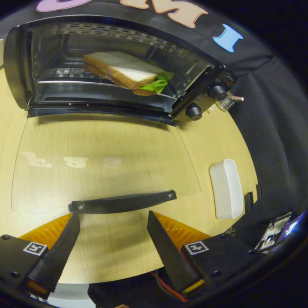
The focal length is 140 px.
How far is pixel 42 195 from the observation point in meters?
0.132

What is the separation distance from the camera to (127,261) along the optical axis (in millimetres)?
137

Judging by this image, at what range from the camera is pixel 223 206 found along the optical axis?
25.4 cm

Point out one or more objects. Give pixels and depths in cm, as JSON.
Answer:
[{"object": "toaster oven", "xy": [114, 72], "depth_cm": 15.0}, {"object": "white tray", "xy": [227, 188], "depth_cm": 25.6}]

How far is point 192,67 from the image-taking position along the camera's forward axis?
201 mm

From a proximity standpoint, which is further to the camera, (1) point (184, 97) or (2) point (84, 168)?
(1) point (184, 97)

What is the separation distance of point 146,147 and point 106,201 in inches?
5.59

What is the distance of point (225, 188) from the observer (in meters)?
0.259

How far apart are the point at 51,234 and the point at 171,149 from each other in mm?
254

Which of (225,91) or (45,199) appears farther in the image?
(225,91)

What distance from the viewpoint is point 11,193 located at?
106mm

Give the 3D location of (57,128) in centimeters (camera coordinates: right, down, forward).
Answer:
(-15.7, -5.3, 18.9)

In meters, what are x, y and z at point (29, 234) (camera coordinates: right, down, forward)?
(-0.091, 0.074, 0.058)

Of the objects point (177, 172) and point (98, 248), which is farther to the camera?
point (177, 172)

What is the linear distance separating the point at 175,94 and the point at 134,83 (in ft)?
0.401

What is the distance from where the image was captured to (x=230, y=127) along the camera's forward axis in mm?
538

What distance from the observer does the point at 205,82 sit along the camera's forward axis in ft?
0.643

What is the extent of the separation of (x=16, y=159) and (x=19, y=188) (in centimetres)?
5.1
